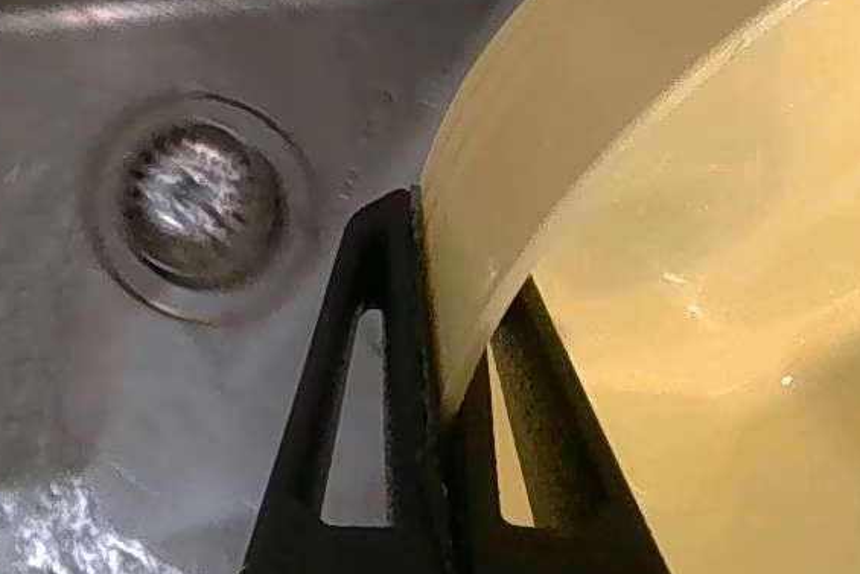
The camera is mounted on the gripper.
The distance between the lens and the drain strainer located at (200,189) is 20in.
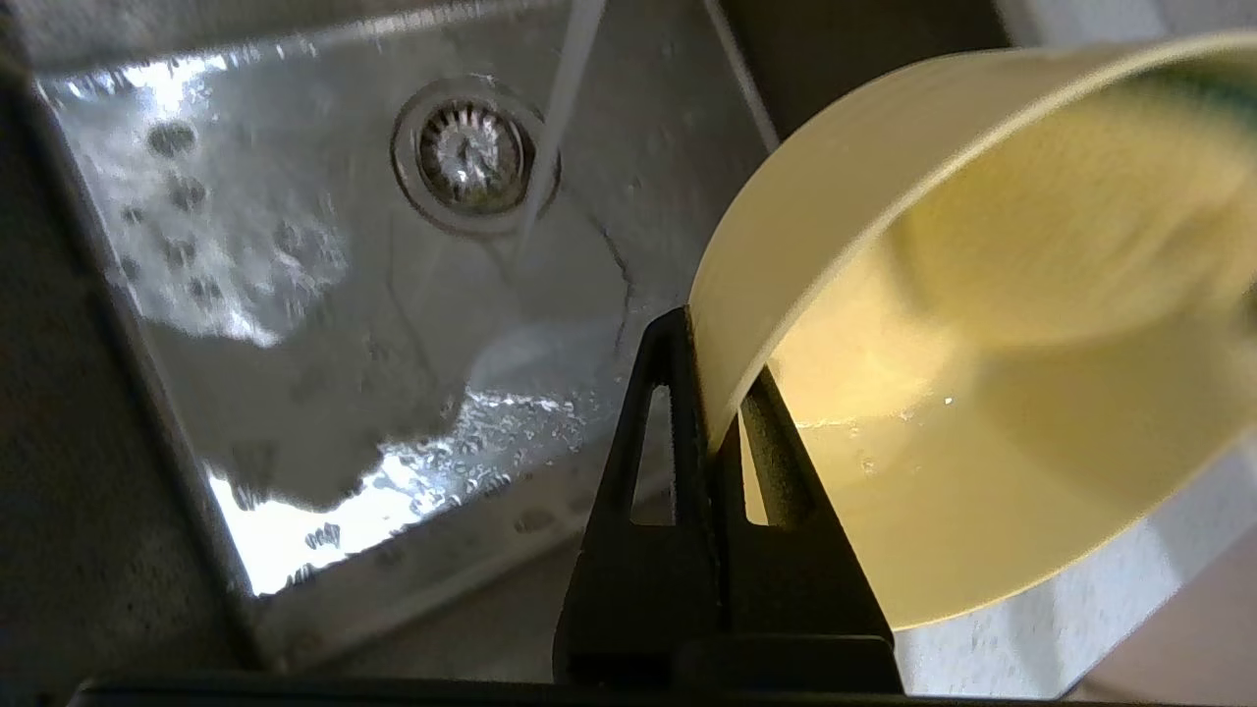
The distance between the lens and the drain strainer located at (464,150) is 18in.
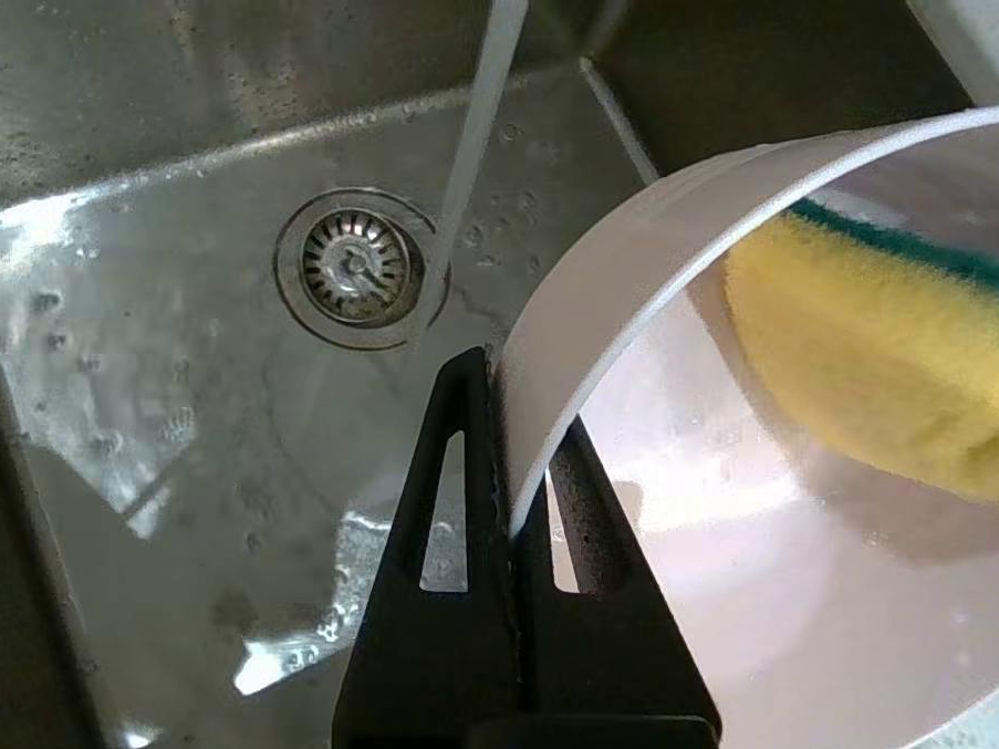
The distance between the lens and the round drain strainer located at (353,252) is 19in.
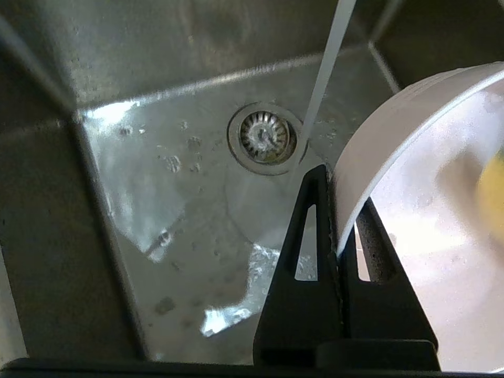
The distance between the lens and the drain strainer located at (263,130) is 20in.
